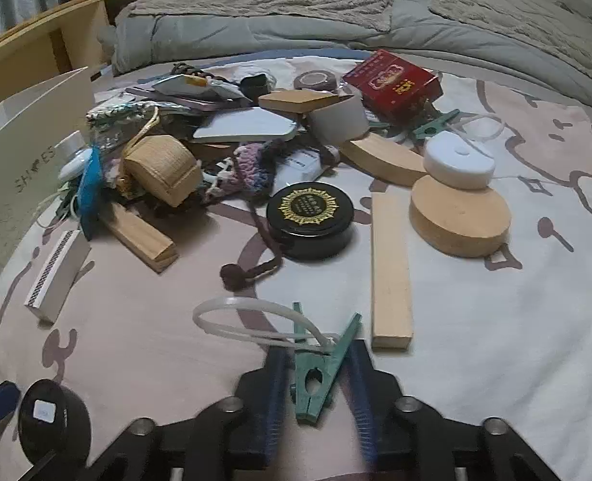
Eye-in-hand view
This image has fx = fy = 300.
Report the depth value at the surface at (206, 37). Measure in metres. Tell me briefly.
The surface at (206, 37) sits 0.580 metres from the camera.
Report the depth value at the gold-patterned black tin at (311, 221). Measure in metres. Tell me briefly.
The gold-patterned black tin at (311, 221) sits 0.154 metres from the camera.
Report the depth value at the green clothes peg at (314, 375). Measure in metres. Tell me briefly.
The green clothes peg at (314, 375) sits 0.110 metres from the camera.
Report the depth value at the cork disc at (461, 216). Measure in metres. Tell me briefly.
The cork disc at (461, 216) sits 0.151 metres from the camera.
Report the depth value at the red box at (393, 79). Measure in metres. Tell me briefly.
The red box at (393, 79) sits 0.227 metres from the camera.
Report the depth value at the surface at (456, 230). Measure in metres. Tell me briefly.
The surface at (456, 230) sits 0.144 metres from the camera.
